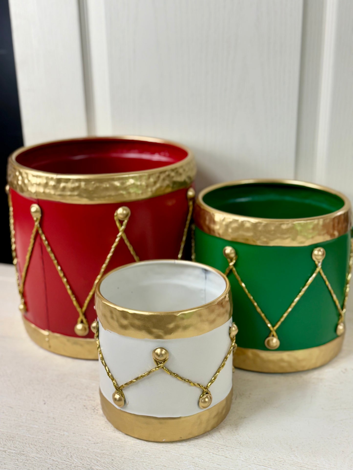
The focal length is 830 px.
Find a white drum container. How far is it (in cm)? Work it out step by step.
Position in the image: (165, 348)
Endpoints: (163, 260), (167, 440)
Size in pixels = sqrt((167 - 163)^2 + (440 - 260)^2) = 180 px
Real size: about 16.1 cm
Distance from the camera = focal length * real size / size in pixels = 830 * 16.1 / 180 = 74.2 cm
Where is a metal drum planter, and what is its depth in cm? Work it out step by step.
Position in the image: (90, 225)
Endpoints: (24, 323), (150, 138)
Size in pixels = sqrt((150 - 24)^2 + (323 - 138)^2) = 224 px
Real size: about 22.8 cm
Distance from the camera = focal length * real size / size in pixels = 830 * 22.8 / 224 = 84.5 cm
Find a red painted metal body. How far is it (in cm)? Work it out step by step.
Position in the image: (91, 230)
Endpoints: (25, 317), (169, 145)
Size in pixels = sqrt((169 - 25)^2 + (317 - 145)^2) = 224 px
Real size: about 22.9 cm
Distance from the camera = focal length * real size / size in pixels = 830 * 22.9 / 224 = 84.9 cm
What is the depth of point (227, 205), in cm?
91.0
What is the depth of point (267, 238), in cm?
78.5
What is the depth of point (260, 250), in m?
0.791
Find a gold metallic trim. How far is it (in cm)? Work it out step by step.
Position in the image: (101, 181)
Endpoints: (8, 184), (193, 176)
Size in pixels = sqrt((193 - 8)^2 + (184 - 176)^2) = 185 px
Real size: about 18.2 cm
Distance from the camera = focal length * real size / size in pixels = 830 * 18.2 / 185 = 81.7 cm
